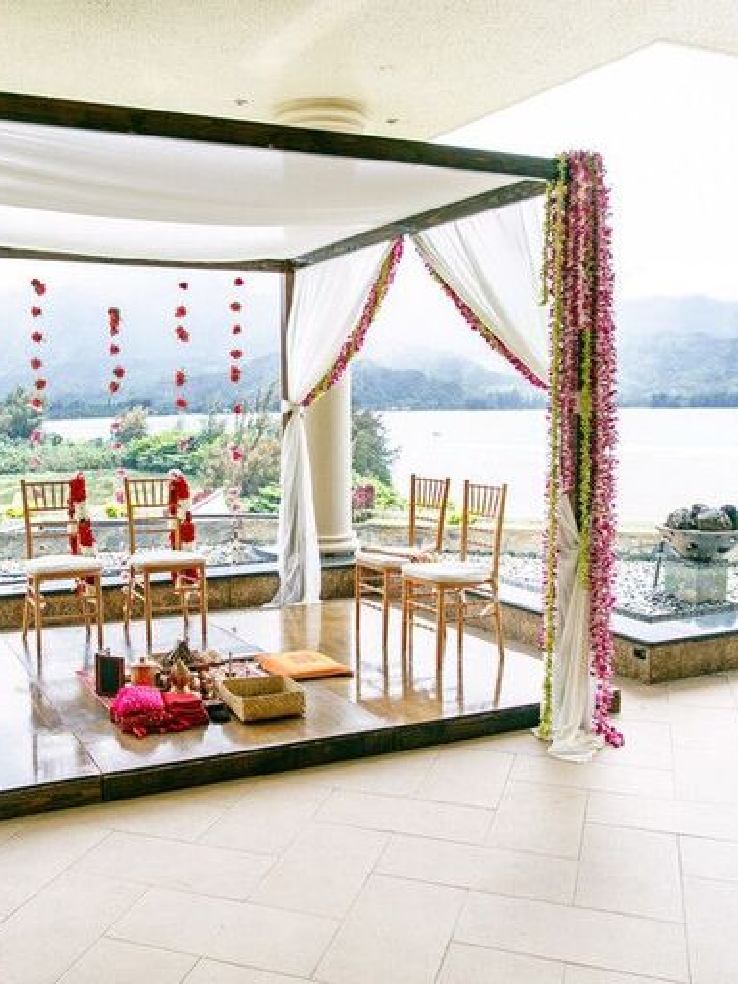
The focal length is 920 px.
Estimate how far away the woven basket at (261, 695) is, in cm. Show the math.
Opposite edges: (221, 699), (305, 693)
Real size ~ 36.0 cm
Size in pixels = sqrt((305 - 221)**2 + (699 - 693)**2) = 84 px
Depth = focal length * real size / size in pixels = 920 * 36.0 / 84 = 394.3 cm
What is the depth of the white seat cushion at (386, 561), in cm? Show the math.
Opposite edges: (355, 553), (417, 559)
Real size ~ 34.0 cm
Size in pixels = sqrt((417 - 355)**2 + (559 - 553)**2) = 62 px
Depth = focal length * real size / size in pixels = 920 * 34.0 / 62 = 504.5 cm
